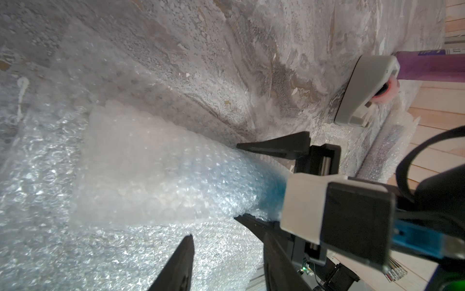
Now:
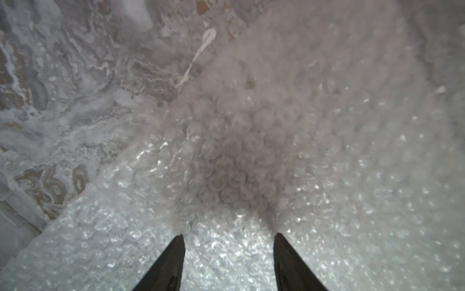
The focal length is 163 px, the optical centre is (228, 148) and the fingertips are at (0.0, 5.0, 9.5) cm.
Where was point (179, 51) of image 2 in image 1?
[2, 99]
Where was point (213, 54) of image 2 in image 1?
[34, 93]
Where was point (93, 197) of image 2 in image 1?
out of view
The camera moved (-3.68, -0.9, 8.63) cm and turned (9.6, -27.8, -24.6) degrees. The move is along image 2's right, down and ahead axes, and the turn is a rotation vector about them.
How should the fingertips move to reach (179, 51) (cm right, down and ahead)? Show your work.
Match in image 1: (2, 99)
Lens distortion: small
Without the rotation = (2, 99) rotated by (-9.6, 27.8, 24.6) degrees = (170, 95)
Shift in y = 95 - 51 = 44 px
Pixels from centre = 95 - 148 = -53 px
Depth = (focal length × move down - pixels from centre × move ahead) / shift = (163 × (-0.9) - (-53) × 8.63) / 44 = (-146.7 - (-457.39)) / 44 = 310.69 / 44 = 7.1 cm
Right of the camera ≈ -2.1 cm
Down from the camera ≈ -4.0 cm
Offset = (right, down, depth) - fingertips = (-2.1, -4.0, 7.1) - (0.0, 5.0, 9.5) = (-2.1, -9.0, -2.4) cm
Is that point where the fingertips would close? no
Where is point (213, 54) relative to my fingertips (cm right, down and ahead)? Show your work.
Match in image 1: (34, 93)
Lens distortion: small
Without the rotation = (34, 93) rotated by (-9.6, 27.8, 24.6) degrees = (185, 95)
Shift in y = 95 - 54 = 41 px
Pixels from centre = 95 - 148 = -53 px
Depth = (focal length × move down - pixels from centre × move ahead) / shift = (163 × (-0.9) - (-53) × 8.63) / 41 = (-146.7 - (-457.39)) / 41 = 310.69 / 41 = 7.6 cm
Right of the camera ≈ -0.7 cm
Down from the camera ≈ -4.1 cm
Offset = (right, down, depth) - fingertips = (-0.7, -4.1, 7.6) - (0.0, 5.0, 9.5) = (-0.7, -9.1, -1.9) cm
Is that point where the fingertips would close? no
